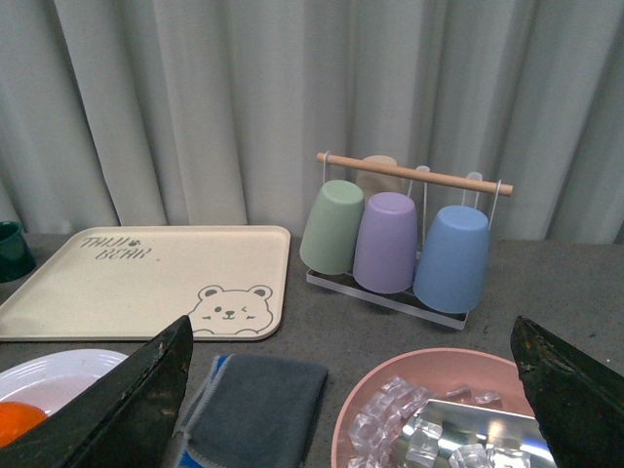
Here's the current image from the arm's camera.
the depth move for the orange @ (18, 416) to reach the cup rack @ (406, 302), relative to the camera, is farther
As viewed by the camera, the plate @ (46, 382) sits, relative to the gripper fingers, on the left.
The cup rack @ (406, 302) lies, in relation to the orange @ (18, 416), on the right side of it in the image.
